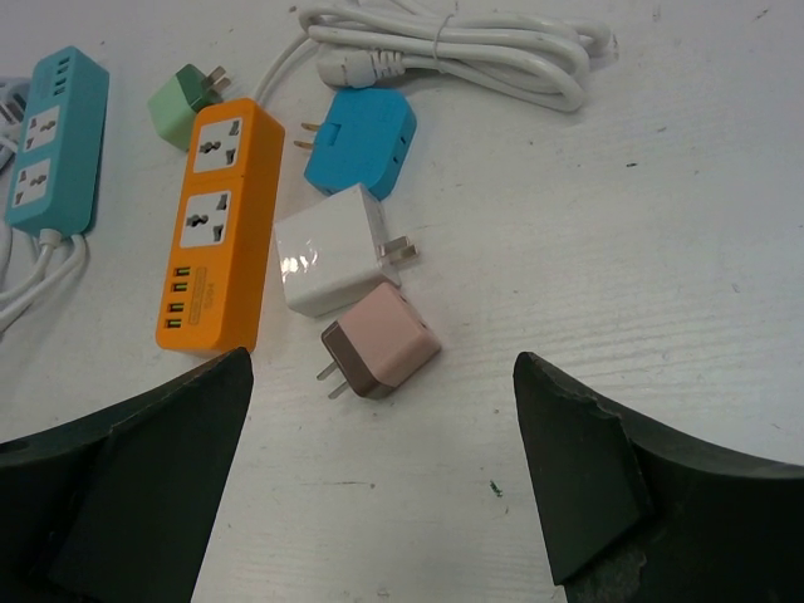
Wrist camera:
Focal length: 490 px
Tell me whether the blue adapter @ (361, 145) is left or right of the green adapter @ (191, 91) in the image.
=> right
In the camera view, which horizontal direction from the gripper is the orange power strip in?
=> left
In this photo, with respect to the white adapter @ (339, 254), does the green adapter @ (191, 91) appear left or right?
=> left
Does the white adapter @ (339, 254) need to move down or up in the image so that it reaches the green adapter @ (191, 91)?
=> up
